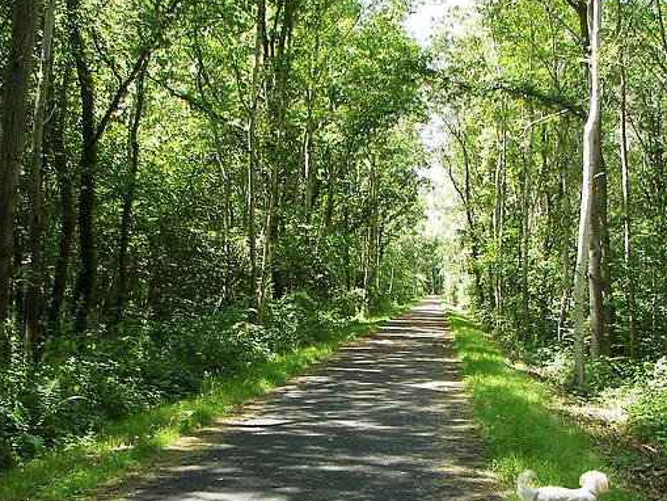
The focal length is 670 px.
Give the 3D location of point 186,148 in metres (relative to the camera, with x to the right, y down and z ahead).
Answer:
(-5.34, -3.68, 24.38)

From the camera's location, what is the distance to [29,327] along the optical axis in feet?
39.1

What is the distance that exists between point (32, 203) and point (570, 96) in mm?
13358

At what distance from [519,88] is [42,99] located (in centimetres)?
1054

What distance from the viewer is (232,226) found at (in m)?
27.4

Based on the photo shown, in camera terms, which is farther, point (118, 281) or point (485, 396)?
point (118, 281)

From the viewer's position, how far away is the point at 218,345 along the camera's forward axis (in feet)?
45.6

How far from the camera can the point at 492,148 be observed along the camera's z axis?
92.7 ft

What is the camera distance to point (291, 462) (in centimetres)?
729

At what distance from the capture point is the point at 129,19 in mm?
14224

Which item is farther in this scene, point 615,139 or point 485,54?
point 615,139

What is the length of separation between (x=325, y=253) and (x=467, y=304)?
110ft

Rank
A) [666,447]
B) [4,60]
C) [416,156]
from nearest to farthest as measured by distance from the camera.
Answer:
[666,447]
[4,60]
[416,156]

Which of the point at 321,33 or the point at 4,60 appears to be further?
the point at 321,33

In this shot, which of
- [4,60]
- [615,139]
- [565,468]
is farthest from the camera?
[615,139]

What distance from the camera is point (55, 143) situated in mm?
17000

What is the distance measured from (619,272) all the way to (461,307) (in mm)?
41314

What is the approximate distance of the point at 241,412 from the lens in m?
10.4

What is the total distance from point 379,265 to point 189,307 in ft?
93.2

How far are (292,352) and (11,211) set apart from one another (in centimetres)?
989

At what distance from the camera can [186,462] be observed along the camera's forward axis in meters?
7.34

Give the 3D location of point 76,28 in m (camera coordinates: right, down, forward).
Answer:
(-5.69, -4.91, 14.91)

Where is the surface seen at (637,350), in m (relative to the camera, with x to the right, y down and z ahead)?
(8.54, 2.84, 19.15)
